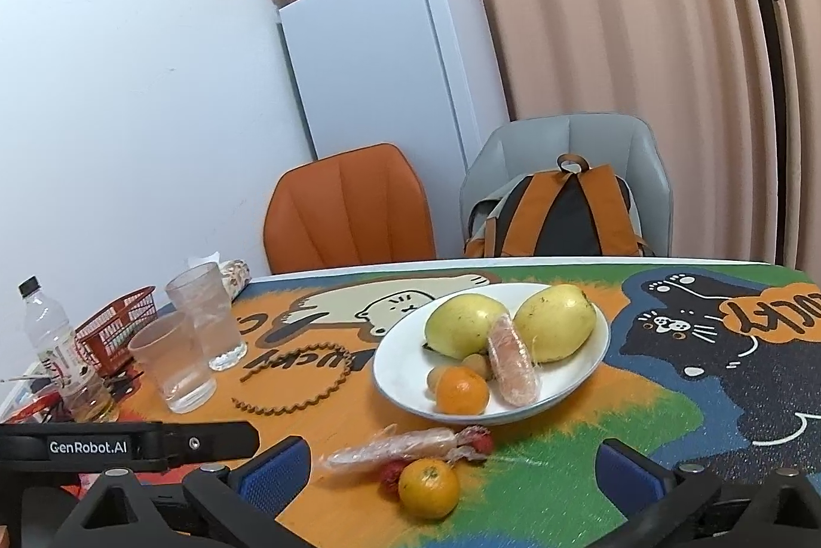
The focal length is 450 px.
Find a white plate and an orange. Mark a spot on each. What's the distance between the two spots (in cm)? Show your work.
White plate: pixel (403, 363), depth: about 41.1 cm
Orange: pixel (429, 487), depth: about 26.6 cm
Gap across the image: about 7.5 cm
Depth gap = 41.1 - 26.6 = 14.5 cm
Total distance = sqrt(gap across the image^2 + depth gap^2) = sqrt(7.5^2 + 14.5^2) = 16.3 cm
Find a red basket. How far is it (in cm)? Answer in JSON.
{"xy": [107, 334], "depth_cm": 58.3}
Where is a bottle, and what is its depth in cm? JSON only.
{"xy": [84, 393], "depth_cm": 42.8}
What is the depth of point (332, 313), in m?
0.600
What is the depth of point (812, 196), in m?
1.147
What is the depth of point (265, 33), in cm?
106.0
